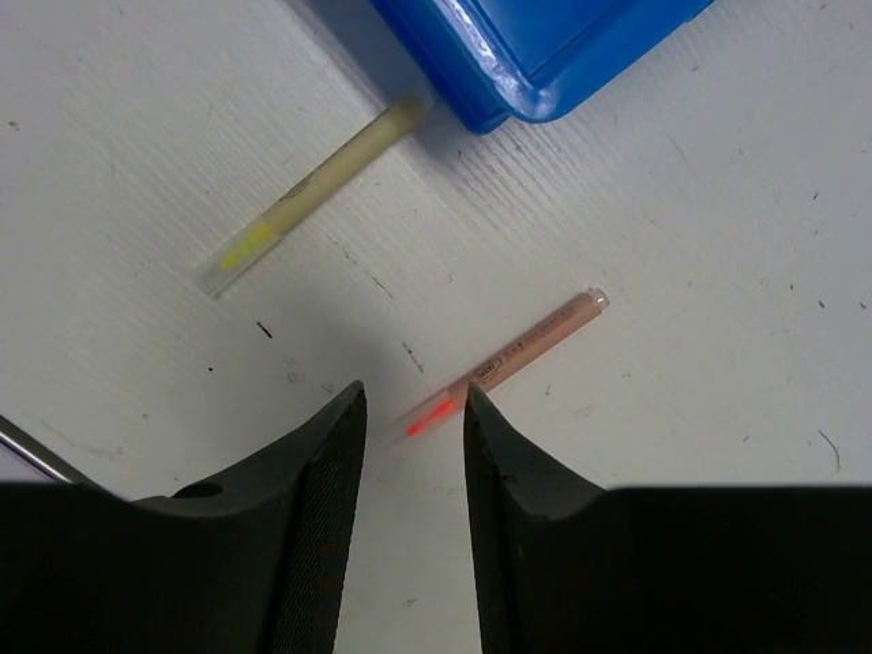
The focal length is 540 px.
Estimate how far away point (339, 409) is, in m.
0.123
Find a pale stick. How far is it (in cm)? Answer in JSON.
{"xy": [316, 181], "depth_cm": 21.0}
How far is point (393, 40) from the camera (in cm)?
20.4
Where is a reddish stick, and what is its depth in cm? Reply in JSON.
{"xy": [532, 341], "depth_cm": 23.8}
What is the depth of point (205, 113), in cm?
20.5
